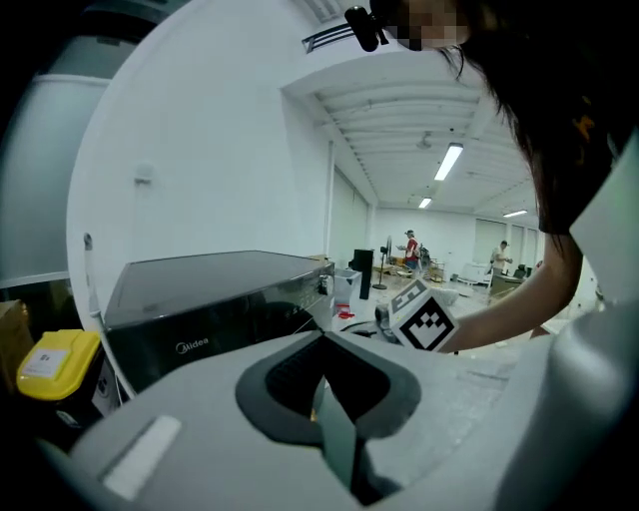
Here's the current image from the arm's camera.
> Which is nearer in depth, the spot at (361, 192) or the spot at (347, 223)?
spot at (347, 223)
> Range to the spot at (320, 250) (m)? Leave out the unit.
2.06
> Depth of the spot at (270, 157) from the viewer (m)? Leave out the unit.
1.05
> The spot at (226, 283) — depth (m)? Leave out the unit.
0.25
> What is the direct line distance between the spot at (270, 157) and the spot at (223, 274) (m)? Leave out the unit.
1.14
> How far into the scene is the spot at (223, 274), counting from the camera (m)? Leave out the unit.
0.30
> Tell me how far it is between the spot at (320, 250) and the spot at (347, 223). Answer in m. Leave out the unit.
1.55
